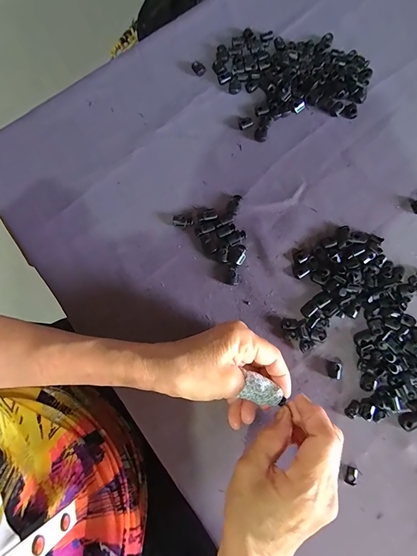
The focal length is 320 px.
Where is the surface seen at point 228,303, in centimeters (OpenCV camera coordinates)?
(2.0, 2.6, 32.0)

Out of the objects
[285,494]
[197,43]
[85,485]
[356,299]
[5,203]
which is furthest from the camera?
[197,43]

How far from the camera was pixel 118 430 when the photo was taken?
1.183 ft

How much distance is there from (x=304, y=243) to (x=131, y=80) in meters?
0.277

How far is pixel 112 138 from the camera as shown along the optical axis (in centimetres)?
36.3

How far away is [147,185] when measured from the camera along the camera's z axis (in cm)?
35.6

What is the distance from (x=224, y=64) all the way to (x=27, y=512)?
1.540 feet

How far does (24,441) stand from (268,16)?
536mm

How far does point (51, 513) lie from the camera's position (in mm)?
234

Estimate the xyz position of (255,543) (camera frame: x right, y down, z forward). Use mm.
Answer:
(30, 173, 209)

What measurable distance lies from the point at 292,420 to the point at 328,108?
12.94 inches

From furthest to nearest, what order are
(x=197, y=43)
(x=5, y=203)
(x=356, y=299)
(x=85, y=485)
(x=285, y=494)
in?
1. (x=197, y=43)
2. (x=5, y=203)
3. (x=356, y=299)
4. (x=85, y=485)
5. (x=285, y=494)

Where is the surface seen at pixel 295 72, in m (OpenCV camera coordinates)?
(0.098, -0.234, 0.365)

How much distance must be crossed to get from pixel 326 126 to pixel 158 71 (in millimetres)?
205

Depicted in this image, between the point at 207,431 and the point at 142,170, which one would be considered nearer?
the point at 207,431

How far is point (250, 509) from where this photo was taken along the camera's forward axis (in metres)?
0.217

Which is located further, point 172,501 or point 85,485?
point 172,501

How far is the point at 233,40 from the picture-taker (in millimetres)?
387

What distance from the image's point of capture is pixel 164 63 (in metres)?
0.379

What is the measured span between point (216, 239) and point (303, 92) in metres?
0.198

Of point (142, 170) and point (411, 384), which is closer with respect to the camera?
point (411, 384)

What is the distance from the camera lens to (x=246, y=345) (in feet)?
0.838

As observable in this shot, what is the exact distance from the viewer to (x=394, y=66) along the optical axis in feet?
1.226
